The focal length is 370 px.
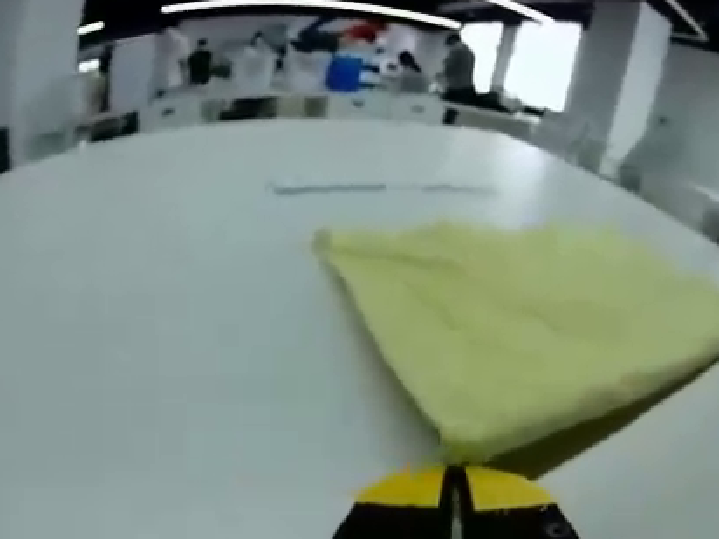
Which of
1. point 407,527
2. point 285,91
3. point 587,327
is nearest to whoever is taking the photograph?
point 407,527

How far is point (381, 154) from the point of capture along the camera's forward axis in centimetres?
57.6

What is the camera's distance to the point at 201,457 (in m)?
0.126

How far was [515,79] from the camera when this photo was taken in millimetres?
5172

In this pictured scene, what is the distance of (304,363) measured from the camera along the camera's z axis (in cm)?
17.7

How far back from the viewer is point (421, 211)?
36.5cm

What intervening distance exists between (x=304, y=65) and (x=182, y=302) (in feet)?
7.512

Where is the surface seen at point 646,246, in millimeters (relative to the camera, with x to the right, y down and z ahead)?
(347, -38, 357)

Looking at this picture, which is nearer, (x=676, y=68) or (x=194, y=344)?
(x=194, y=344)

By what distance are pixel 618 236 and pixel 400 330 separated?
351 mm

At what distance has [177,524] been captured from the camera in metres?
0.100

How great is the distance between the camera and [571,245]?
314mm

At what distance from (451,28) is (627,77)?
13.334 ft

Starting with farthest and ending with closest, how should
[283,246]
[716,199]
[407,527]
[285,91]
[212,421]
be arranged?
[285,91] → [716,199] → [283,246] → [212,421] → [407,527]

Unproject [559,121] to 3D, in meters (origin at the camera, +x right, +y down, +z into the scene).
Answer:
(1.308, -1.080, 2.165)

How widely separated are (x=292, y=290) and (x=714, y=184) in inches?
197.82

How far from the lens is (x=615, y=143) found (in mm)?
3337

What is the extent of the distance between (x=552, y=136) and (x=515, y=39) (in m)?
4.312

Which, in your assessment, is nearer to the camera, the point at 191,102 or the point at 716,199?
the point at 716,199

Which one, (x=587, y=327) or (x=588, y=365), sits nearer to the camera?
(x=588, y=365)

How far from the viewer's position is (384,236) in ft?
0.978

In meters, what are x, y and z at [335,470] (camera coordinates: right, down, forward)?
(-0.012, 0.075, 0.127)

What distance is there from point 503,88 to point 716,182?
369.7 centimetres
